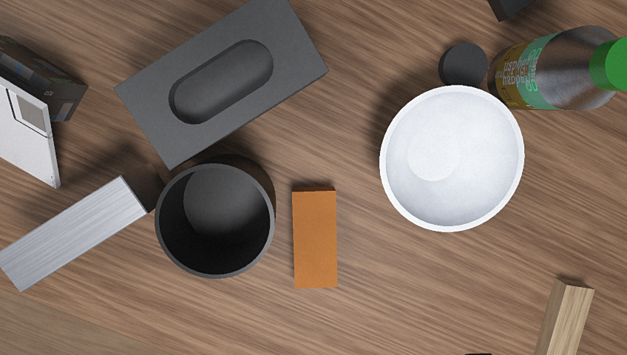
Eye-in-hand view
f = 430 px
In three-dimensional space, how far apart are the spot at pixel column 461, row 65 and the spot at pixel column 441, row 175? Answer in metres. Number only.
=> 0.091
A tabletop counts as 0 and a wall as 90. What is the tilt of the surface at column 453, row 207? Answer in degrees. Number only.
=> 56
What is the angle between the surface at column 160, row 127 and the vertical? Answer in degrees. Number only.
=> 90
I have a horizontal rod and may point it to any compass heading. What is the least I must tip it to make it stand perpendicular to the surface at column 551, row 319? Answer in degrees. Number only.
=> 1
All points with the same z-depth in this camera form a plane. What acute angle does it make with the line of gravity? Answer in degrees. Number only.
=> 80
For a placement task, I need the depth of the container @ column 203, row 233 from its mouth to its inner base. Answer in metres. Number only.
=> 0.063
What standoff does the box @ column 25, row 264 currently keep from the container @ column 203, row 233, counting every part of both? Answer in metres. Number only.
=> 0.007
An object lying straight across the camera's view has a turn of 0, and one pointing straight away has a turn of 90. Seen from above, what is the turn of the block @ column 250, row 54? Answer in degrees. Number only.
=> 31
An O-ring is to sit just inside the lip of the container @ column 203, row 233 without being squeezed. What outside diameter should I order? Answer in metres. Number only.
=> 0.074
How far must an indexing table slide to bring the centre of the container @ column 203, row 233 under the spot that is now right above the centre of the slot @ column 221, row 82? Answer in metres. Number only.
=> 0.093
